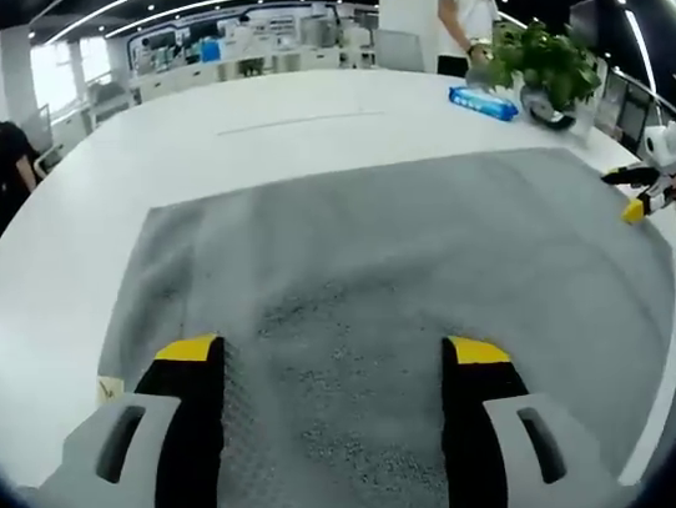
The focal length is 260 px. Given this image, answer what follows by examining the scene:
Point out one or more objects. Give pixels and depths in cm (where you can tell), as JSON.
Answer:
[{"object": "white shirt", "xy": [465, 16]}, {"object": "grey towel", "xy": [405, 266], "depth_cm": 15.9}, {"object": "small tag", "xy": [109, 387]}, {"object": "blue packet", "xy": [484, 101], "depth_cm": 46.3}, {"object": "white table", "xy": [167, 154], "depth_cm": 28.8}, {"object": "potted plant", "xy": [544, 63]}]

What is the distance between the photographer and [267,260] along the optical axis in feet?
0.523

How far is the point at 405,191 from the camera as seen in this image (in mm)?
216

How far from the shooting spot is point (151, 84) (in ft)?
5.255

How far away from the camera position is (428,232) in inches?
7.08

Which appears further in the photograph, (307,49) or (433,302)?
(307,49)

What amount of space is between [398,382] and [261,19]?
244.23 inches

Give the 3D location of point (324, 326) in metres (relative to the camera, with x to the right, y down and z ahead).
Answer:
(-0.006, 0.036, 0.130)

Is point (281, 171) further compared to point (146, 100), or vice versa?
point (146, 100)

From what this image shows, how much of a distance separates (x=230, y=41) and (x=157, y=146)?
293.8 centimetres

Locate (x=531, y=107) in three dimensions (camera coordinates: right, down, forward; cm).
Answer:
(50.2, -35.4, 46.0)

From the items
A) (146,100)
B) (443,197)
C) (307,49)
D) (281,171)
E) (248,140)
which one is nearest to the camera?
(443,197)

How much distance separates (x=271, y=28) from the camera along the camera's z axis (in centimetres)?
381.0

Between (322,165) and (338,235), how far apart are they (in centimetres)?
10.9

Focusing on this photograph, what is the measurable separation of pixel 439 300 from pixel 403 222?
6.7cm

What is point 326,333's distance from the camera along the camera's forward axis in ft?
0.416

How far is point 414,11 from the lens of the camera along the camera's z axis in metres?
2.165

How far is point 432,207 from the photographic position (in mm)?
200
